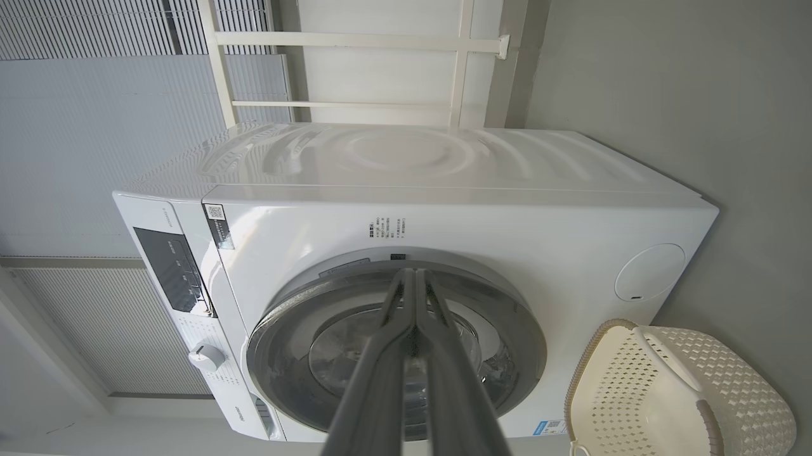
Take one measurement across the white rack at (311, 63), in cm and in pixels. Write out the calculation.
Actual size: about 72.8 cm
Opposite edges: (210, 63), (466, 63)
Size in pixels = 466 - 210 = 256 px
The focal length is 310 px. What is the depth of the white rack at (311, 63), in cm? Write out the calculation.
Depth = focal length * actual size / size in pixels = 310 * 72.8 / 256 = 88.2 cm
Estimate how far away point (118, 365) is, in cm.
151.5
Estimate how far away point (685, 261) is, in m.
0.411
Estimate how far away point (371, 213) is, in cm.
36.7
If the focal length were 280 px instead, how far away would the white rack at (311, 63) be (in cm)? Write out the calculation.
Depth = focal length * actual size / size in pixels = 280 * 72.8 / 256 = 79.6 cm
